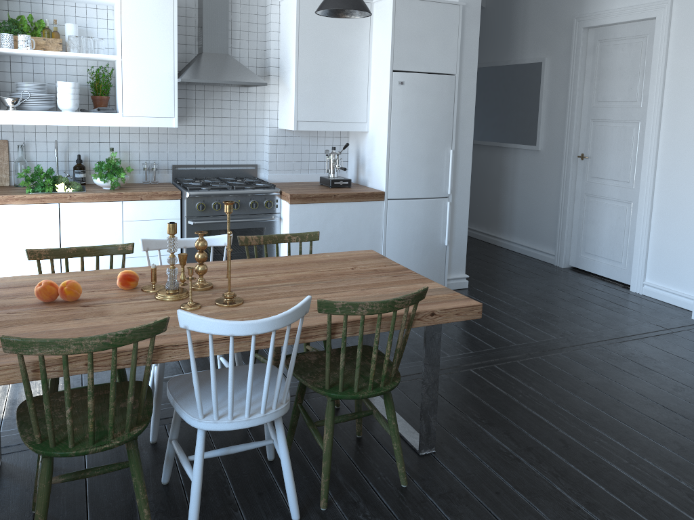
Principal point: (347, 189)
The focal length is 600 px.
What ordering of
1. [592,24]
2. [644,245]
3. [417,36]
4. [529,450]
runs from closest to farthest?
[529,450] < [417,36] < [644,245] < [592,24]

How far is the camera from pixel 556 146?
6.06 metres

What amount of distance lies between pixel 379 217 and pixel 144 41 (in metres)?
2.15

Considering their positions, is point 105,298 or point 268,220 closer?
point 105,298

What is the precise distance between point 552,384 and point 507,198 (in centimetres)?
360

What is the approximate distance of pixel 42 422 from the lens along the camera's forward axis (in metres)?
1.96

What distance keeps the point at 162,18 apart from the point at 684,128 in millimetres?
4120

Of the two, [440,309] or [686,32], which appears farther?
[686,32]

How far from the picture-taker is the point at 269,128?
493 centimetres

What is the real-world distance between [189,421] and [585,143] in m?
4.86

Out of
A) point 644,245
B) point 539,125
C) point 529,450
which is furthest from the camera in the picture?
point 539,125

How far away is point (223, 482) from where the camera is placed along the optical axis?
2386 millimetres

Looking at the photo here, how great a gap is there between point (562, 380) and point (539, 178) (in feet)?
10.6

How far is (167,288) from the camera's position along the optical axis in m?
2.43

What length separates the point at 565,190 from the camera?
19.4 ft

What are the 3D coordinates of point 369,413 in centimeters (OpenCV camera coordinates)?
(10, 95, 253)

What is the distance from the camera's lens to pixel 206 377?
233 centimetres

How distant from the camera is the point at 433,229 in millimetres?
4864

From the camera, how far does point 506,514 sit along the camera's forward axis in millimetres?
2254

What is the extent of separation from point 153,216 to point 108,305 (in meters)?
2.02

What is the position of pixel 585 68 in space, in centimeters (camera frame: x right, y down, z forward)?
(230, -116, 576)

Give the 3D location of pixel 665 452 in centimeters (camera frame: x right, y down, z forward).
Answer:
(144, 120, 270)

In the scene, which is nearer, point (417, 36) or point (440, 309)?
point (440, 309)
